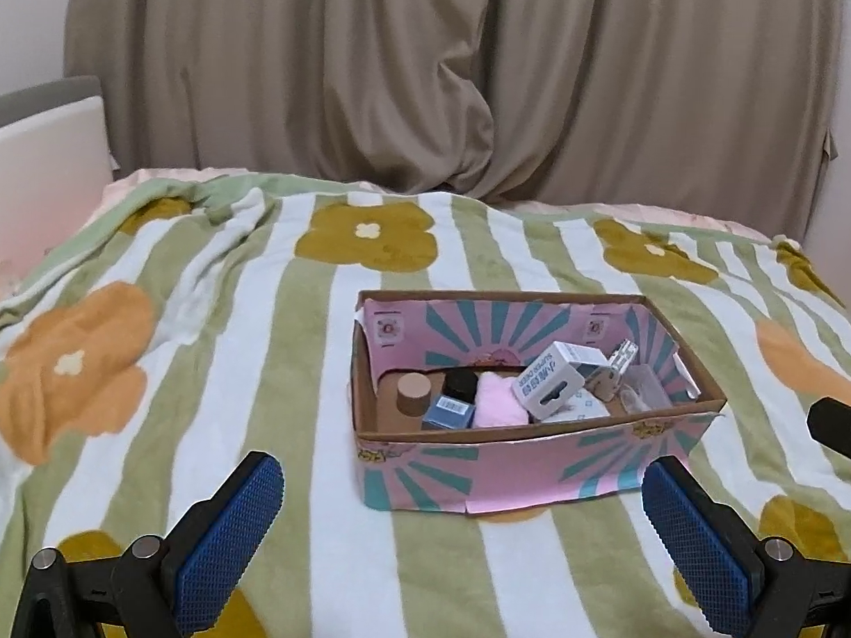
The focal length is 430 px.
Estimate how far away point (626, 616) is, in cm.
26.4
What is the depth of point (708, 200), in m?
1.070
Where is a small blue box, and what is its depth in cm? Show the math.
Pixel: (446, 413)
Opposite edges: (426, 412), (473, 412)
Apparent size = 473 - 426 = 47 px
Physical size ~ 4.2 cm
Distance = focal length * physical size / apparent size = 430 * 4.2 / 47 = 38.4 cm
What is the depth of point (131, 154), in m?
0.839
